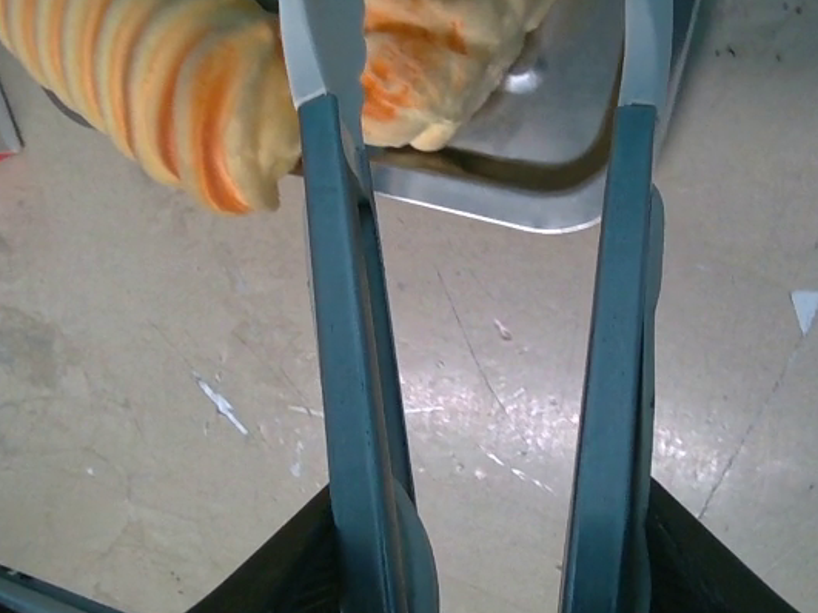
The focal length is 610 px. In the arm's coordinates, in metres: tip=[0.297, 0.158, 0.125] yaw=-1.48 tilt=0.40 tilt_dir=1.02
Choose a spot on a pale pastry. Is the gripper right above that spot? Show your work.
Pale pastry: pixel (452, 26)
Spot straight below the gripper: (491, 505)
Offset right in the image ≈ -0.036 m
Offset up in the image ≈ 0.086 m
Image right, in the arm's axes = (cos(yaw), sin(yaw)) = (cos(-1.48), sin(-1.48)) = (0.091, -0.996)
Image up, in the arm's axes = (-sin(yaw), cos(yaw)) = (0.996, 0.091)
Move = offset right × image right + offset up × image up = -0.036 × (0.091, -0.996) + 0.086 × (0.996, 0.091) = (0.082, 0.044) m
New position = tip + move = (0.297, 0.158) + (0.082, 0.044) = (0.379, 0.202) m
Length of the move = √(0.082² + 0.044²) = 0.093 m
Lined up (within 0.02 m)? 0.093 ≥ 0.02, so no
